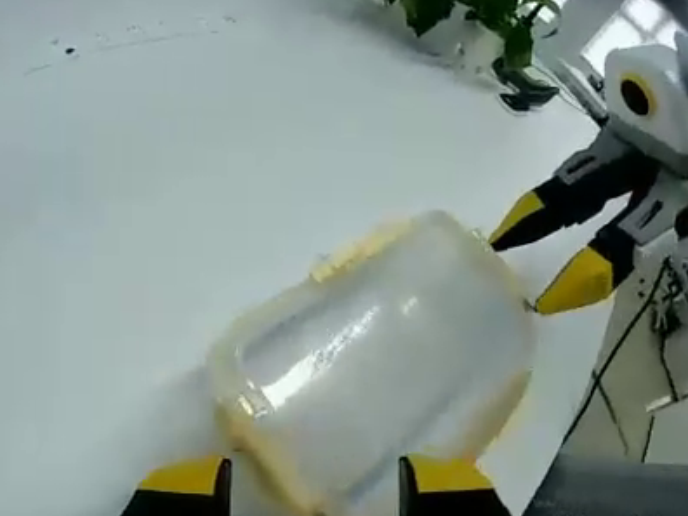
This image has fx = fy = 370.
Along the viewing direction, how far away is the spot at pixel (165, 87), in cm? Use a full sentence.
In this image, the depth of the spot at pixel (165, 87) is roughly 27.9 centimeters.

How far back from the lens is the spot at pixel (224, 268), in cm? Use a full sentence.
The z-distance from the camera to the spot at pixel (224, 268) is 21.8 centimeters.

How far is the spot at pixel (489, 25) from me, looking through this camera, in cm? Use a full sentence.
In camera coordinates, the spot at pixel (489, 25) has a depth of 51.4 centimeters.

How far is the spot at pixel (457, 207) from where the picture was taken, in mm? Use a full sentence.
Seen from the camera, the spot at pixel (457, 207) lies at a depth of 355 millimeters.

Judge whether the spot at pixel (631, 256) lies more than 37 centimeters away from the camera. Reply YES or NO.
NO

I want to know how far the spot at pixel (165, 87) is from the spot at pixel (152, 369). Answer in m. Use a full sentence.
In the real scene, the spot at pixel (165, 87) and the spot at pixel (152, 369) are separated by 0.247 meters, point to point.

